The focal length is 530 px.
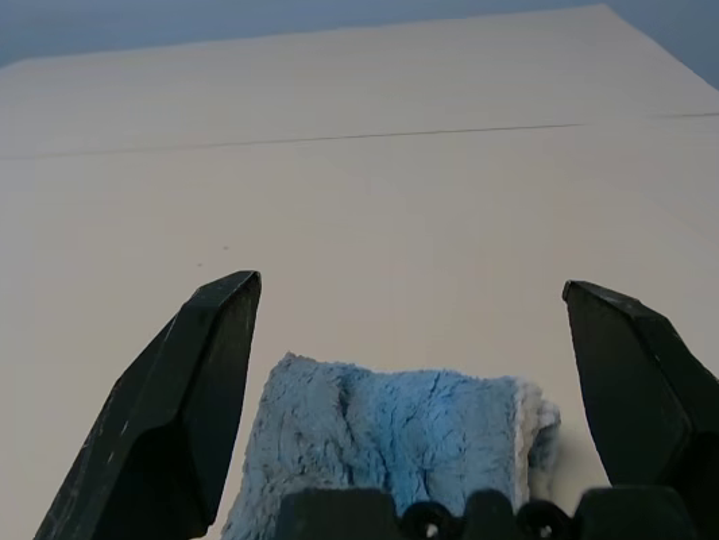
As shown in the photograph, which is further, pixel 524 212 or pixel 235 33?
pixel 235 33

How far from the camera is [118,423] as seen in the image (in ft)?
0.241

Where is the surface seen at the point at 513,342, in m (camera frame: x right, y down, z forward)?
(0.070, 0.033, 0.242)

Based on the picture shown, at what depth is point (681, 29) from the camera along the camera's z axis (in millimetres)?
778

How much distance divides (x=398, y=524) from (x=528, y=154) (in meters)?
0.365

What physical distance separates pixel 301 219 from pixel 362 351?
0.135m

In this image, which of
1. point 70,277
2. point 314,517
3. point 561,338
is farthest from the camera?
point 70,277

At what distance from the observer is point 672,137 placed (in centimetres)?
38.0

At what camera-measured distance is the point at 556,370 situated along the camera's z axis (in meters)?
0.228

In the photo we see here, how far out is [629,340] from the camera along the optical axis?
3.76 inches

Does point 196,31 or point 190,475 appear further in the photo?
point 196,31

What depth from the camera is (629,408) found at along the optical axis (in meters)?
0.094

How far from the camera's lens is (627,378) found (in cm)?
9.5

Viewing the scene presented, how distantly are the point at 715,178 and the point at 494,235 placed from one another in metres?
0.156

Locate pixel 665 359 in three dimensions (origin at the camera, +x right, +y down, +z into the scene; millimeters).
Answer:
(51, 15, 87)

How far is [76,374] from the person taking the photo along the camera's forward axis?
26.3cm

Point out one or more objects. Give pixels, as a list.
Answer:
- rag (395, 439)

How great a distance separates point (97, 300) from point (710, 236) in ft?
1.148
